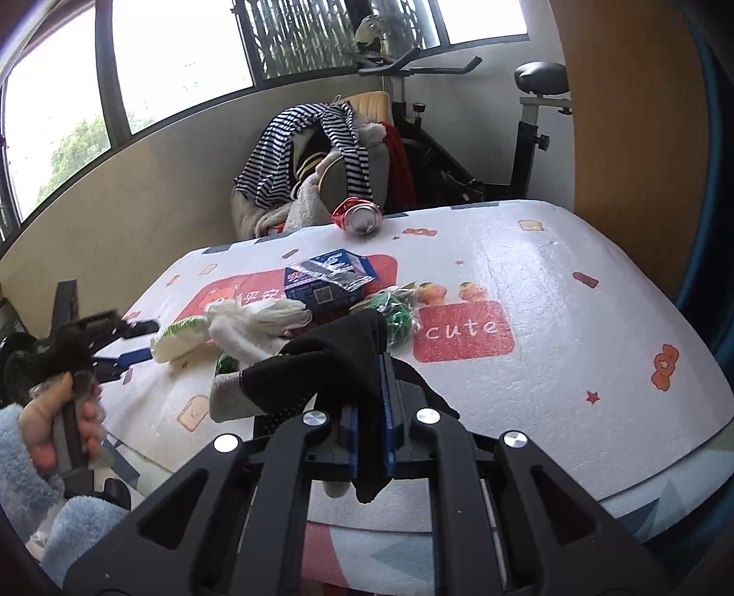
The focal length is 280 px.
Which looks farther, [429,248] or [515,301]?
[429,248]

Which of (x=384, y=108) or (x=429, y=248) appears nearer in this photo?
(x=429, y=248)

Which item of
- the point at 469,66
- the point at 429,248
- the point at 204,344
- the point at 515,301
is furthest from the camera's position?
the point at 469,66

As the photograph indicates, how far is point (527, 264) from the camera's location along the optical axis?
0.318 metres

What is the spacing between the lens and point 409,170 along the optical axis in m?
1.008

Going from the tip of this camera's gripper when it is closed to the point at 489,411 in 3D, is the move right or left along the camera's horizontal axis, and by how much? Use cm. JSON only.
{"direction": "right", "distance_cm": 8.9}

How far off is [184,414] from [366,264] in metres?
0.287

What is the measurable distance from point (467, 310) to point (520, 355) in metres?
0.081

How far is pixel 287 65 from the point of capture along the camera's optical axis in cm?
109.8

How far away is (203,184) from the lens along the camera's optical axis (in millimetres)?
985

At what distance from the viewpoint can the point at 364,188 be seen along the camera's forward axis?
773 mm

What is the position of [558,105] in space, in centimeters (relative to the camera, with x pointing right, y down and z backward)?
(55.2, -54.4, -53.4)

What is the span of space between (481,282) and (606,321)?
0.507 ft

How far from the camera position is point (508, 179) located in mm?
1047

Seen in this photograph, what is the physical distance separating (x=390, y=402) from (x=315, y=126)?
0.911m

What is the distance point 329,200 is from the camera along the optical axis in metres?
0.725

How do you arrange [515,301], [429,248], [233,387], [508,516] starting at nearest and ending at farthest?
[508,516], [233,387], [515,301], [429,248]

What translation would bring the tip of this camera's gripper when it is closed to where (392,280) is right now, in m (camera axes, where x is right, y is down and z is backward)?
(0.031, -0.054, -0.229)

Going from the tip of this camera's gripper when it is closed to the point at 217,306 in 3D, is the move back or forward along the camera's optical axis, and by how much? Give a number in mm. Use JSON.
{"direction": "forward", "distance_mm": 98}

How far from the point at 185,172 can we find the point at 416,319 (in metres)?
1.155

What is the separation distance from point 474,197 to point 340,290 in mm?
665

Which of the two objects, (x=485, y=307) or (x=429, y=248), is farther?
(x=429, y=248)

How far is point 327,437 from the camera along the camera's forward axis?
7.5 cm

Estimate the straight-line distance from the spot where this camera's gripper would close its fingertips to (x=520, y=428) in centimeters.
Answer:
12.7

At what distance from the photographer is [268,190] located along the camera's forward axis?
35.55 inches

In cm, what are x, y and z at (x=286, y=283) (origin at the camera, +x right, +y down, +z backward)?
(-9.5, -1.3, -32.1)

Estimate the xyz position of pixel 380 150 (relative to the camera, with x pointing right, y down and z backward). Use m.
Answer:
(0.040, -0.453, -0.811)
